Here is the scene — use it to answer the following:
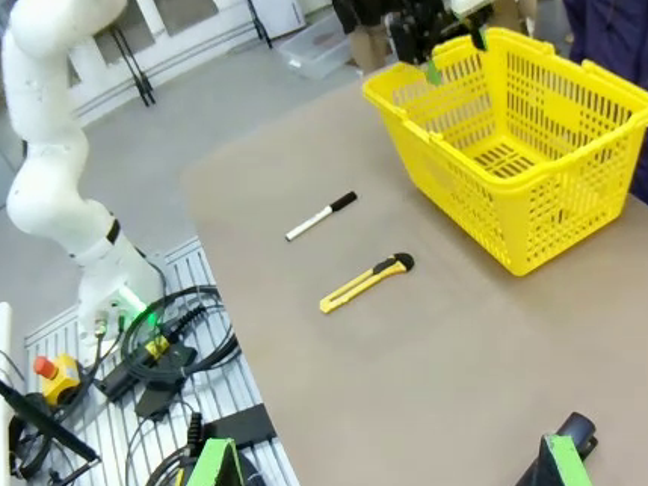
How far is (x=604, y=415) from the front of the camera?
0.50 metres

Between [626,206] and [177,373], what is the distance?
696mm

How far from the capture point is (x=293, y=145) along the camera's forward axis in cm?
116.4

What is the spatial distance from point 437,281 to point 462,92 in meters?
0.30

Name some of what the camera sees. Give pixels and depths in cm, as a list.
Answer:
- basket (517,130): 83.0 cm

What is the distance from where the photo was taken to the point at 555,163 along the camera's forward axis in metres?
0.54

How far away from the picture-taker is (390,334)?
70.3 cm

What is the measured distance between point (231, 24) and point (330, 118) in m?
3.27

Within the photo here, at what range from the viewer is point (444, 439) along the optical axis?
0.56 meters

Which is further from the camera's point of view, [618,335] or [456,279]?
[456,279]

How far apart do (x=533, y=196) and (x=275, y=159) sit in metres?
0.69

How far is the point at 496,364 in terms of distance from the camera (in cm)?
60.2

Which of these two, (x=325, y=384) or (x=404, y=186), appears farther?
(x=404, y=186)

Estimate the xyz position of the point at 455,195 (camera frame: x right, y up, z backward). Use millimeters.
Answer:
(170, 63, -704)

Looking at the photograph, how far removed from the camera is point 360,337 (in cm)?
72.4

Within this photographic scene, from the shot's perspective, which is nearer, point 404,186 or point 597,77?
point 597,77

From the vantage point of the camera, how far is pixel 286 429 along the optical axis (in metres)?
0.67

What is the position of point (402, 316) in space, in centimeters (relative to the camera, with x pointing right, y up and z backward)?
(10.3, -9.6, -71.6)
